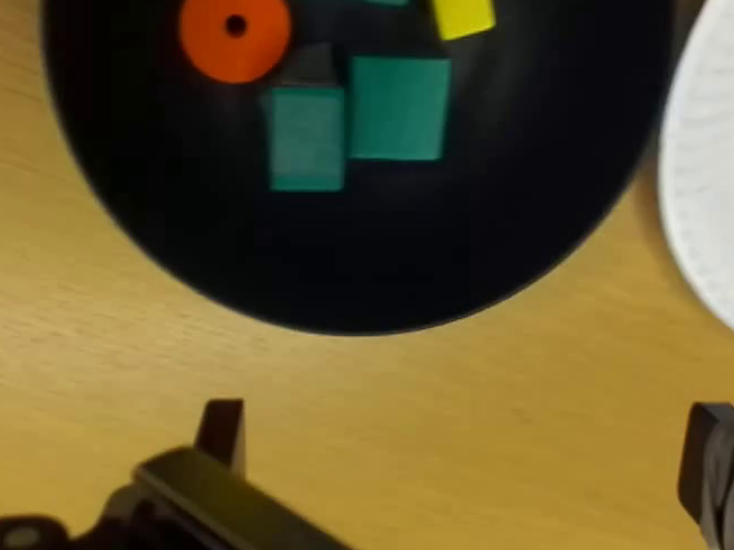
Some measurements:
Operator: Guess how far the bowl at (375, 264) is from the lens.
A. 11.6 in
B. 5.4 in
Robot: A. 11.6 in
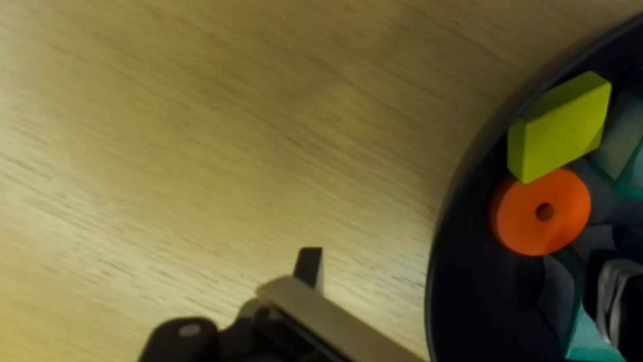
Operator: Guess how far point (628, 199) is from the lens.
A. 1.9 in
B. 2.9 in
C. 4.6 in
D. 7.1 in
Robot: D. 7.1 in
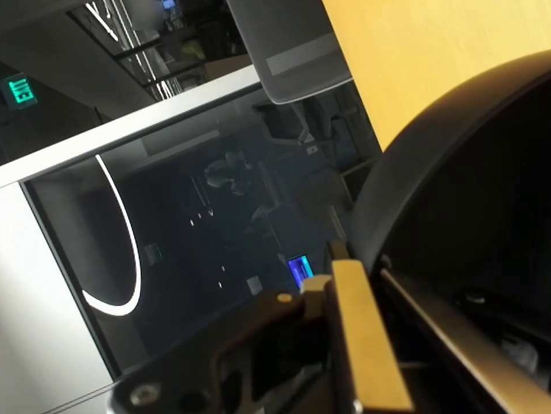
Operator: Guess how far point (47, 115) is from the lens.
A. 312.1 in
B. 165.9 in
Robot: B. 165.9 in
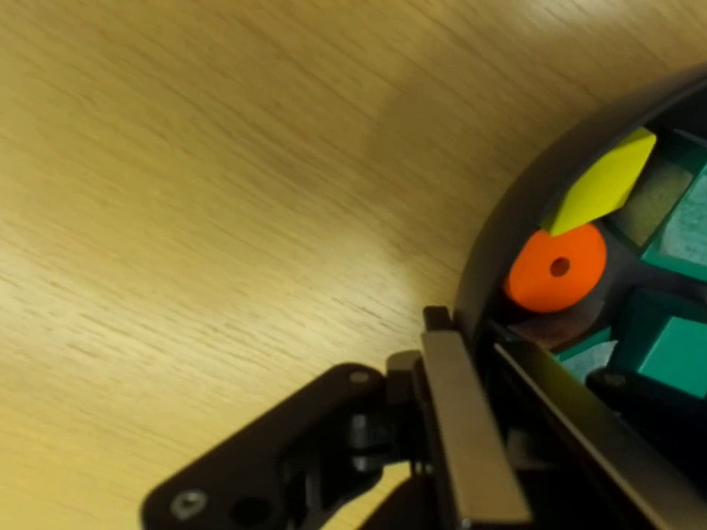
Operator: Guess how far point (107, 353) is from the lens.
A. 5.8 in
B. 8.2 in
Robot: B. 8.2 in
